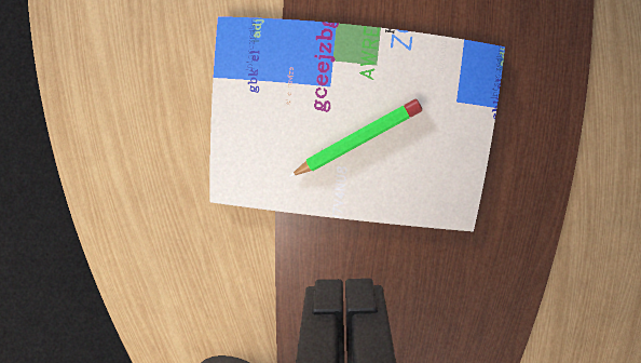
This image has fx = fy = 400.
Operator: Is the point at x=595, y=149 nearer than 38 centimeters to the camera or not?
Robot: yes
Operator: What distance is the book at pixel x=337, y=94 from the camera at? (in centimeters) Leave out the unit.
Robot: 28.3
Operator: What depth would a depth sensor at the camera report for the pencil at pixel x=359, y=137? (in centimeters) Leave out the unit.
Robot: 28.1
Operator: camera to the point at x=307, y=257 distance pls
(in centimeters) Leave out the unit.
Robot: 33.5
Operator: Determine whether the point at x=351, y=137 is located at a distance greater than 19 centimeters from the camera.
Robot: yes
Operator: Depth comparison between the point at x=264, y=27 and the point at x=157, y=120: which is farther?
Robot: point at x=157, y=120
Operator: Compute the norm of the vector from the book at pixel x=337, y=94 to the point at x=595, y=149. (in centimeters) Leave out the unit.
Robot: 22.3
Operator: Quick one: depth of the point at x=189, y=222? (in centimeters) Leave out the unit.
Robot: 34.0
